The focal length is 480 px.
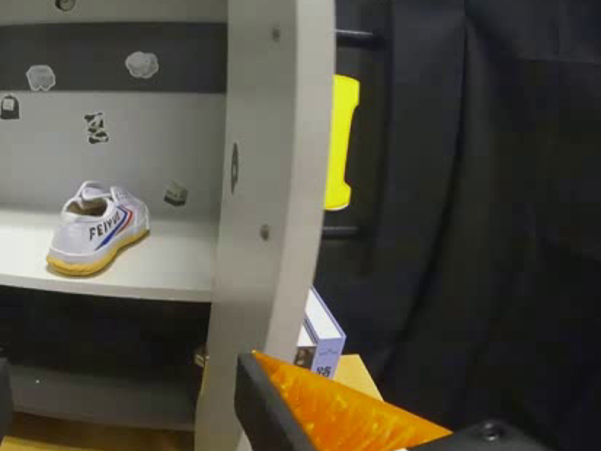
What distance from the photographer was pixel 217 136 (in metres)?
0.683

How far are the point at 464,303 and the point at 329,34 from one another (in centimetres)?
104.4

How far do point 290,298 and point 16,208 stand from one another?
1.984ft

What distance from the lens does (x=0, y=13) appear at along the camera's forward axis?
0.538 m

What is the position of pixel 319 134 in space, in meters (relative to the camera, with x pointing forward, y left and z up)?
(0.174, -0.008, 0.038)

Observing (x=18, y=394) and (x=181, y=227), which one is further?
(x=181, y=227)

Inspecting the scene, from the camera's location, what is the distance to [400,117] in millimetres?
1003

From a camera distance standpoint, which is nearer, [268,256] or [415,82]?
[268,256]

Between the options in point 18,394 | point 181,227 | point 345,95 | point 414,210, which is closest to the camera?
point 18,394

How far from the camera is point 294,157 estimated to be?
0.174m

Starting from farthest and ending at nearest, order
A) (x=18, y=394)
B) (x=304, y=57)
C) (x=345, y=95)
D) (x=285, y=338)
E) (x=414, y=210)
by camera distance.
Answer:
(x=414, y=210) > (x=345, y=95) > (x=18, y=394) > (x=285, y=338) > (x=304, y=57)

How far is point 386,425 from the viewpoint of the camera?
110 millimetres

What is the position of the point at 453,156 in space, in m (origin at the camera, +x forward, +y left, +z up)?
(1.079, -0.378, 0.166)

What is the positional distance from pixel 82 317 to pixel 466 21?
107.6 cm

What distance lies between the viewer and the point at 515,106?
925 mm

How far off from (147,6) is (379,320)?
97.1cm

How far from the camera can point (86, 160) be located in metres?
0.650

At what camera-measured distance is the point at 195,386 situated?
0.553 meters

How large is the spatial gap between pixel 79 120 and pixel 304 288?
1.917 feet

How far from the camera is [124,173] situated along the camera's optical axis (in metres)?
0.670

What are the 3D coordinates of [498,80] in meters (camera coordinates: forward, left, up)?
(0.950, -0.476, 0.327)

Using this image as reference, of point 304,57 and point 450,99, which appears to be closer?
point 304,57

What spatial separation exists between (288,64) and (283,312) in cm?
11.3
